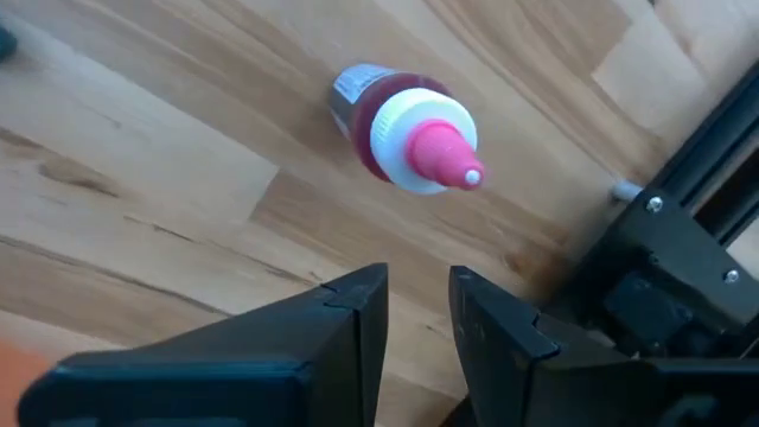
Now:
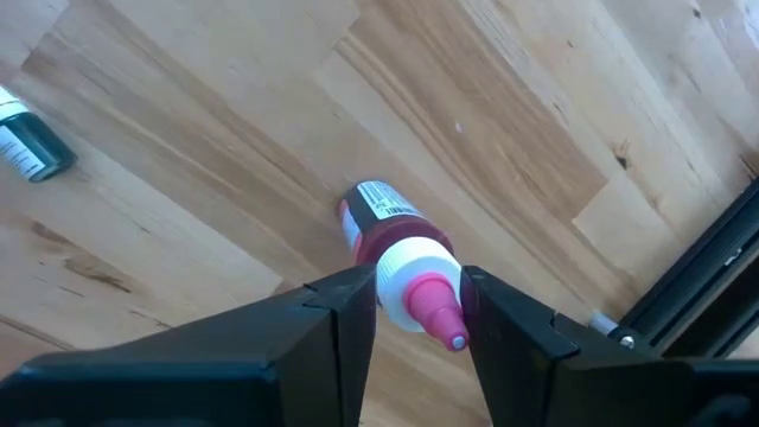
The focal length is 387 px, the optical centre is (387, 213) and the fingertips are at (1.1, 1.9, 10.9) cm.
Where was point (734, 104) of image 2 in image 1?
out of view
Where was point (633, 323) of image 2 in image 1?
[663, 183]
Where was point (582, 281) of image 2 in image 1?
[603, 144]
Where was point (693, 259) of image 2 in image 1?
[724, 113]
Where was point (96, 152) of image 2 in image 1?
[39, 33]
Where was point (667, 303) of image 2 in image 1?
[697, 161]
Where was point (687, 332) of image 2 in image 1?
[720, 190]
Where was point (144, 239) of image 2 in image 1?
[118, 134]
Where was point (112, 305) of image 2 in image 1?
[101, 212]
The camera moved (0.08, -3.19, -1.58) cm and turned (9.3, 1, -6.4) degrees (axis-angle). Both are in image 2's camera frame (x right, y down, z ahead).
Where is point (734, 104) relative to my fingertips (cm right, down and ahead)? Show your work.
Match in image 1: out of view, so can't triangulate
Depth ≈ 23.5 cm
Right of the camera ≈ 21.4 cm
Down from the camera ≈ -6.6 cm
From the fingertips = (right, down, depth) - fingertips = (21.4, -6.6, 23.5) - (1.1, 1.9, 10.9) = (20.3, -8.5, 12.6) cm
Is that point where the fingertips would close? no
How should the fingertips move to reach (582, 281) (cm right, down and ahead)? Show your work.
Match in image 1: (603, 144)
Lens distortion: small
Without the rotation = (603, 144) rotated by (-9.3, -1, 6.4) degrees = (595, 231)
Parallax in y = 231 - 281 = -50 px
Pixels from centre = 231 - 213 = 18 px
Depth = (focal length · move down - pixels from centre · move ahead) / parallax = (387 · (-3.19) - 18 · (-1.58)) / (-50) = (-1234.53 - (-28.44)) / (-50) = -1206.09 / (-50) = 24.1 cm
Right of the camera = (x - centre x) · depth / focal length = (582 - 387) · 24.1 / 387 = 12.1 cm
Down from the camera = (y - centre y) · depth / focal length = (281 - 213) · 24.1 / 387 = 4.2 cm
From the fingertips = (right, down, depth) - fingertips = (12.1, 4.2, 24.1) - (1.1, 1.9, 10.9) = (11.0, 2.3, 13.2) cm
Is that point where the fingertips would close? no
